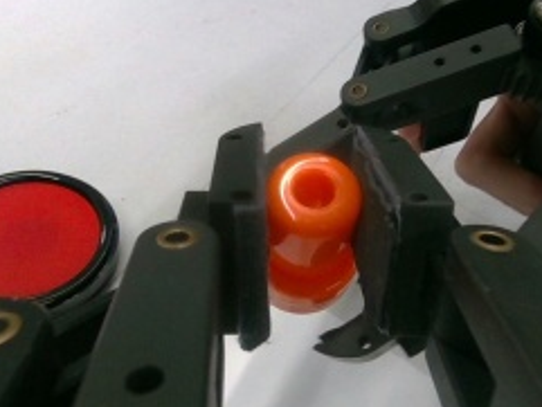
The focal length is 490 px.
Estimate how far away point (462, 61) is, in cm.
13.3
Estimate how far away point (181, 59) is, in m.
0.30
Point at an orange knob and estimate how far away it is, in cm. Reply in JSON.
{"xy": [311, 185], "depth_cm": 10.6}
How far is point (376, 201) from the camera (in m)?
0.10
